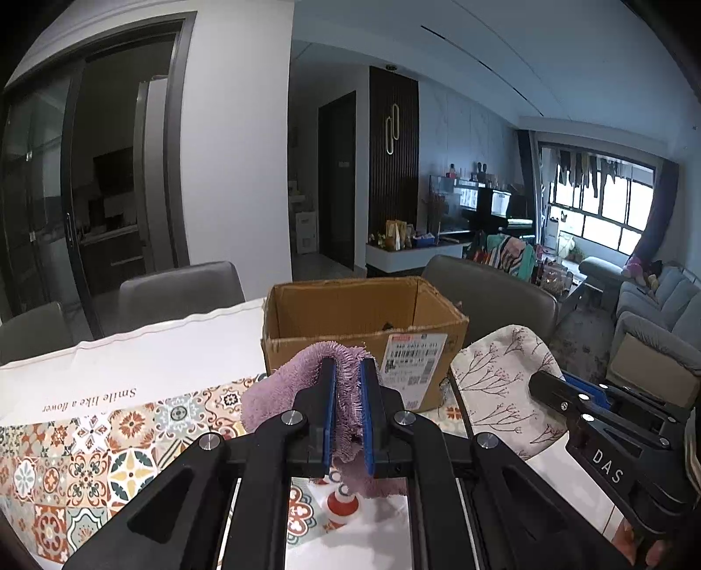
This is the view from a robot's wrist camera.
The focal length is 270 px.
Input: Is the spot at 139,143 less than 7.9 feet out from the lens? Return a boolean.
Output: true
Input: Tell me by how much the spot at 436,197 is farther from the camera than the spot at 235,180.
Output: 5.2 feet
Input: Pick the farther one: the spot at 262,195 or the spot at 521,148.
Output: the spot at 521,148
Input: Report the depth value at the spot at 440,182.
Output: 9.3 feet
